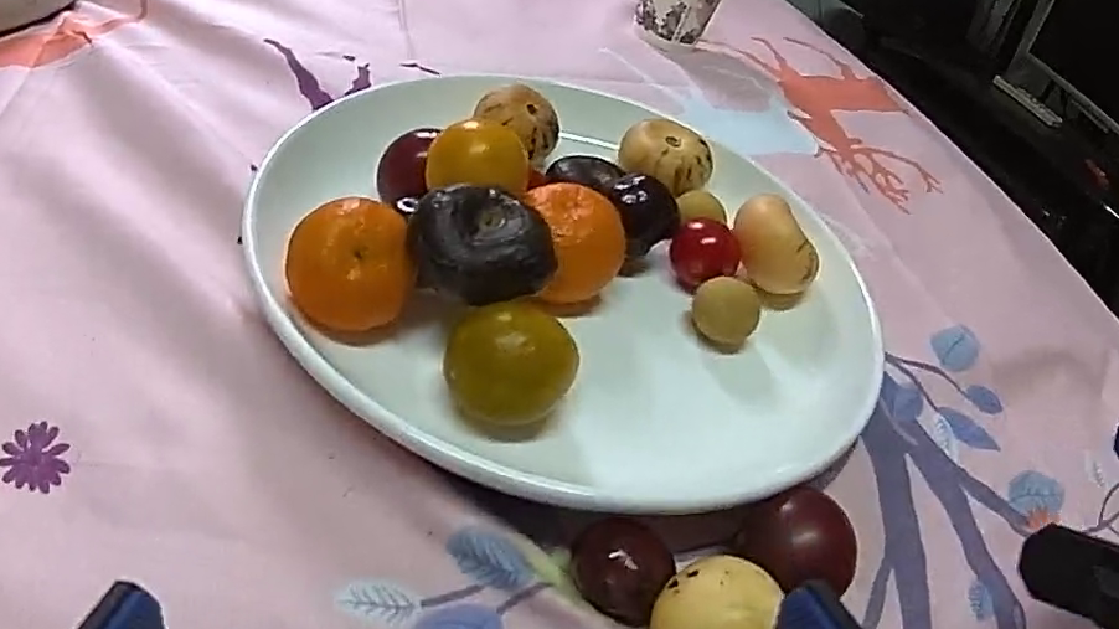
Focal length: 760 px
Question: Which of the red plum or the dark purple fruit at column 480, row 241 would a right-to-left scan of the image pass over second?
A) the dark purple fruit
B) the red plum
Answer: A)

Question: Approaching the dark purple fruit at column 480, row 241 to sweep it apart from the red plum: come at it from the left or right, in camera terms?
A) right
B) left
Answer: A)

